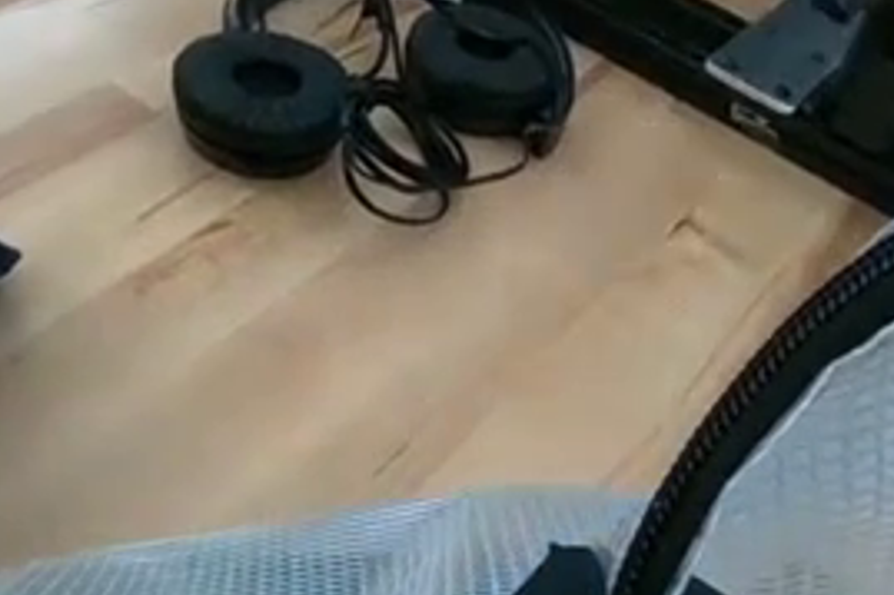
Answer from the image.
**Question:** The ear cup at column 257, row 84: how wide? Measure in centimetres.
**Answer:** That'd be about 6.6 cm.

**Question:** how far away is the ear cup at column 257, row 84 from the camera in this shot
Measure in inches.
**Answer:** Somewhere near 17.2 in.

